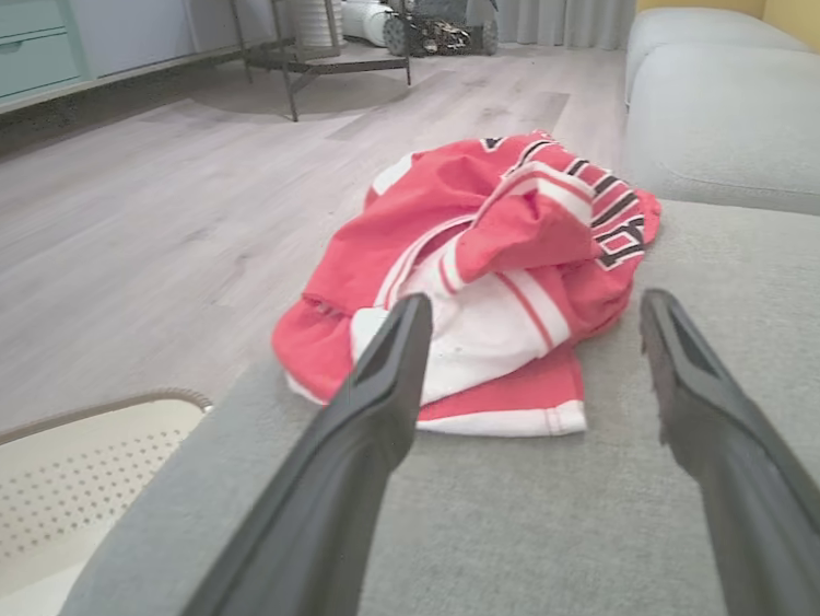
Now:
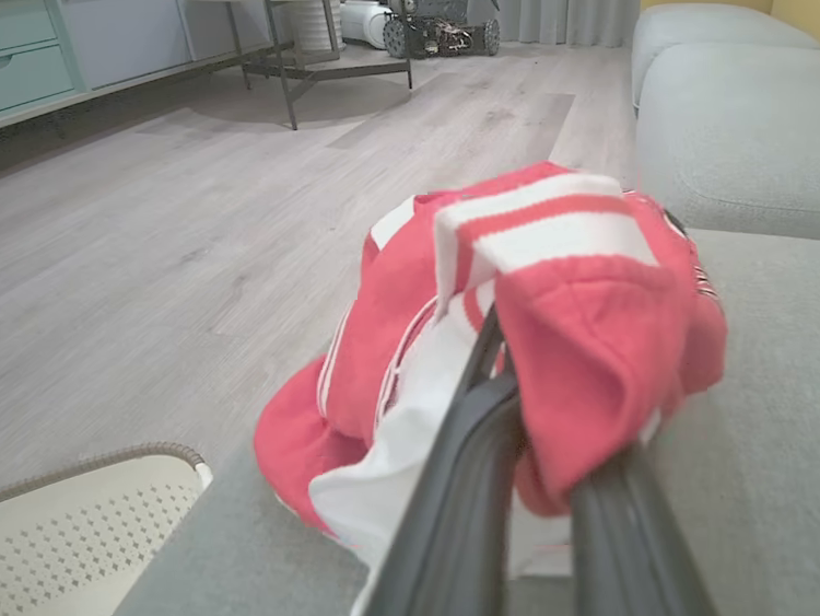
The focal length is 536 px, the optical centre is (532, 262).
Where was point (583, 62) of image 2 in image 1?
[580, 64]
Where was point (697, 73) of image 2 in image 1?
[683, 70]
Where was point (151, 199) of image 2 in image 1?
[155, 183]
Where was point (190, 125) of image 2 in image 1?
[193, 114]
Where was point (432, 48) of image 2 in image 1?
[431, 47]
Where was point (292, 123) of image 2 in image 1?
[293, 114]
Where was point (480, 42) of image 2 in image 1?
[478, 41]
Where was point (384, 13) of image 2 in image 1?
[384, 12]
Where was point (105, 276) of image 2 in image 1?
[111, 252]
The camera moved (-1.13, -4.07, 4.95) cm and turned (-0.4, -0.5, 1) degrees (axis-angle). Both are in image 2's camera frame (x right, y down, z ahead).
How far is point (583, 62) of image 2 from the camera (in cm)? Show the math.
Same point in image 1: (580, 64)
Lens distortion: small
With the camera's turn undone = (580, 64) rotated by (0.4, 0.5, -1) degrees = (581, 59)
Parallax in y = 59 - 62 = -3 px, too small to triangulate
Estimated depth ≈ 304.0 cm
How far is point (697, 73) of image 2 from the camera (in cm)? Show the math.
Same point in image 1: (683, 70)
Lens distortion: small
With the camera's turn undone = (683, 70) rotated by (0.4, 0.5, -1) degrees = (685, 63)
Parallax in x = 685 - 697 = -12 px
Pixels from centre = 685 - 532 = 153 px
Depth = (focal length · move right - pixels from centre · move ahead) / parallax = (536 · (-1.13) - 153 · 4.95) / (-12) = (-605.68 - 757.35) / (-12) = -1363.03 / (-12) = 113.6 cm
